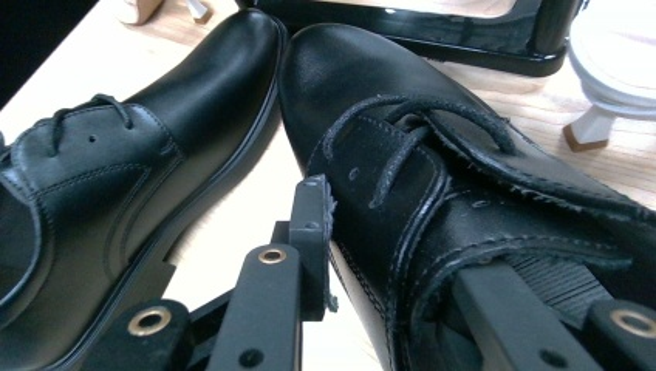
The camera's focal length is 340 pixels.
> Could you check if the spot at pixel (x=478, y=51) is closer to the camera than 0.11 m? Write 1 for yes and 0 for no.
0
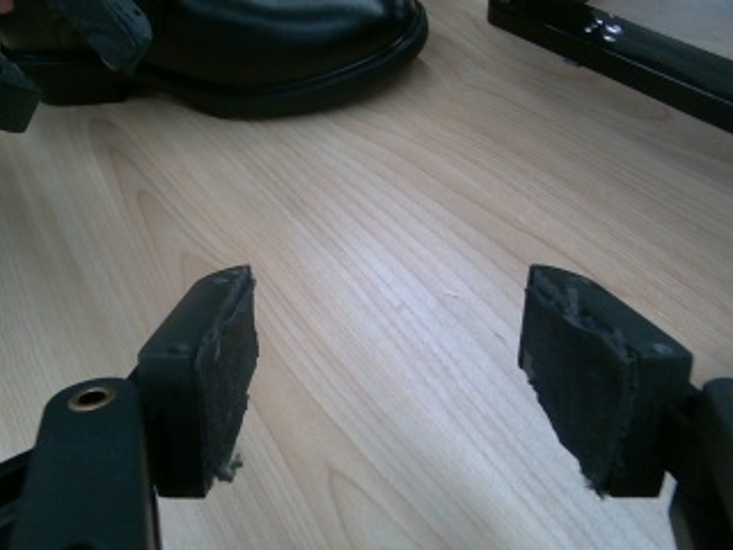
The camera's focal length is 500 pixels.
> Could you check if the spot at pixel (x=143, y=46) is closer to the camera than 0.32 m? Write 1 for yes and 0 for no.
1
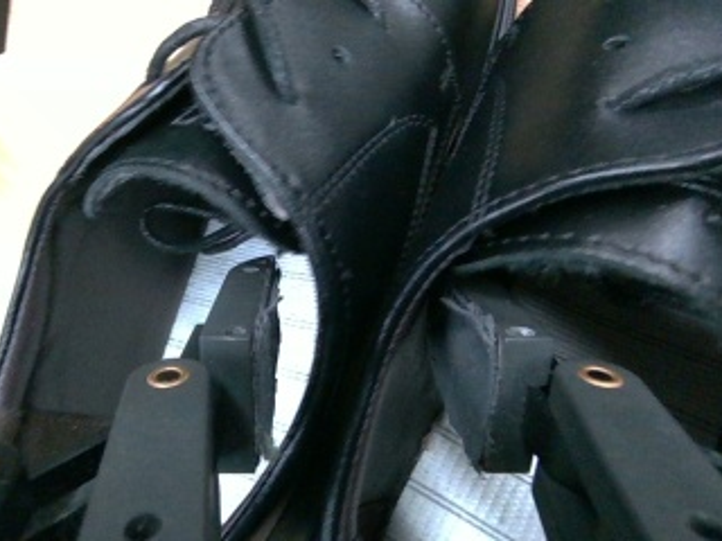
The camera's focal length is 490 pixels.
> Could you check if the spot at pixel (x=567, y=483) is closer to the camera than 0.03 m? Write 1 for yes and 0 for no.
0
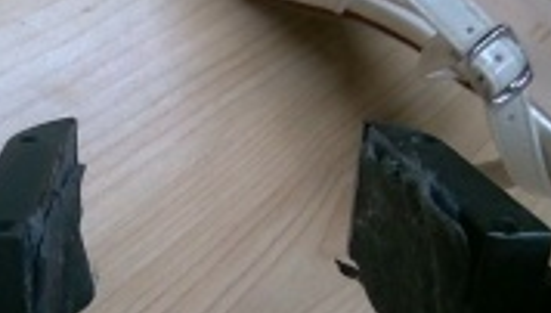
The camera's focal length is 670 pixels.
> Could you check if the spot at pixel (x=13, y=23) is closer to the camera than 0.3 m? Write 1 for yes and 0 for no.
1
